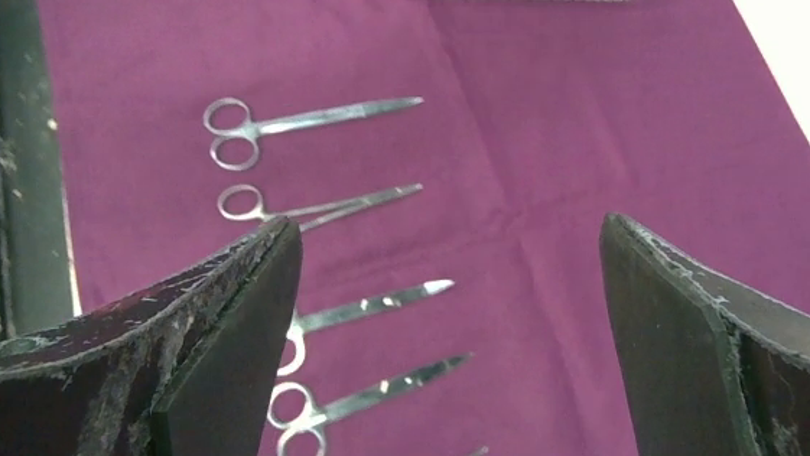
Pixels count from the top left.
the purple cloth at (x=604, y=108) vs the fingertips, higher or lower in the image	higher
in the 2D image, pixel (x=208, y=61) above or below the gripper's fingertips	above
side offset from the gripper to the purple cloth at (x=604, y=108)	12 centimetres to the right
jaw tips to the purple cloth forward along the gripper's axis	29 centimetres
